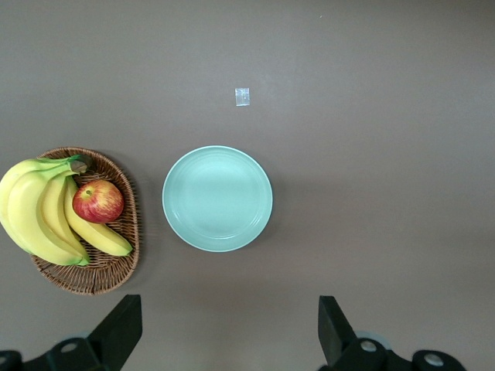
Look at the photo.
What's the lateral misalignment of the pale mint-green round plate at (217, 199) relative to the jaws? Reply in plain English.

The left/right gap between the gripper fingers and the pale mint-green round plate at (217, 199) measures 0.051 meters to the left.

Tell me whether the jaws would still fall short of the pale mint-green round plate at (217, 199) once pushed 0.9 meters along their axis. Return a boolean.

false

